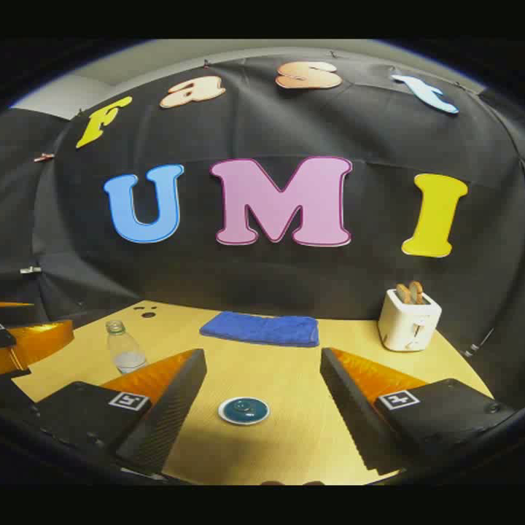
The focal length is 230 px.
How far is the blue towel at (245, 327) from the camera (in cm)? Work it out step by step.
True size ≈ 36.5 cm
Edge pixels: (205, 325), (318, 332)
Size in pixels = √((318 − 205)² + (332 − 325)²) = 113 px
Distance from the camera = focal length × true size / size in pixels = 230 × 36.5 / 113 = 74.3 cm
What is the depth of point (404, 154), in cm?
51.5
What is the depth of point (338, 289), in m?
0.706
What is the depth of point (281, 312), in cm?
78.0
